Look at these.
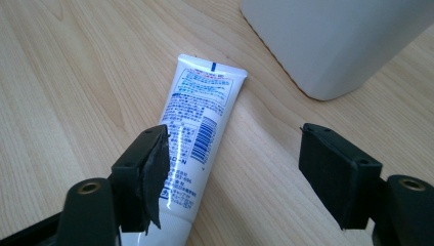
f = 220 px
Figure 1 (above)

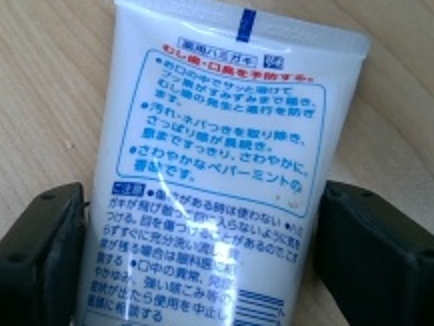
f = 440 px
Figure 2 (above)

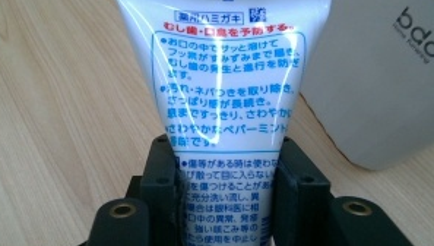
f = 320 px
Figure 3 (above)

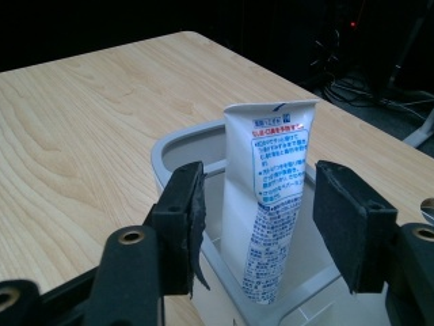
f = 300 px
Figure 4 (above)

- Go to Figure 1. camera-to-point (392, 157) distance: 175 mm
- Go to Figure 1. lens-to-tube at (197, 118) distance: 150 mm
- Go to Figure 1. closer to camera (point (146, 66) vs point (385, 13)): point (385, 13)
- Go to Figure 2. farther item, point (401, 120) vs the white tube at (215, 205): point (401, 120)
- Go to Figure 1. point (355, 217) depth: 69 mm
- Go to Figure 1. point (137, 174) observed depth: 64 mm
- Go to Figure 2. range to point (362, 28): 120 mm
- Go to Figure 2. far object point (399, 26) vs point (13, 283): point (399, 26)
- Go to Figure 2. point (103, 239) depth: 82 mm
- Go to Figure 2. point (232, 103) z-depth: 98 mm
